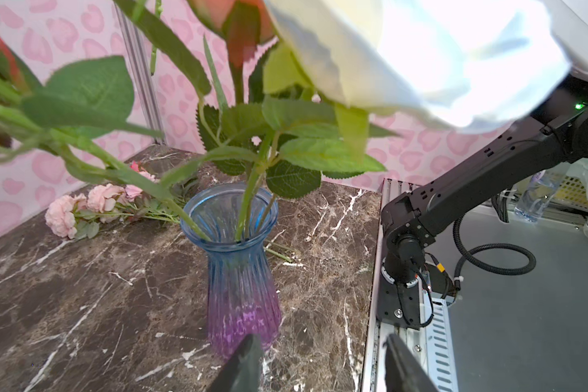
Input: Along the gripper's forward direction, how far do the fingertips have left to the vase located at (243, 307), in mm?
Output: The vase located at (243, 307) is 177 mm ahead.
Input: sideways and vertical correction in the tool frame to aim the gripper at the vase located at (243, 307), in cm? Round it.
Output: It's 9 cm left and 18 cm down in the gripper's frame.
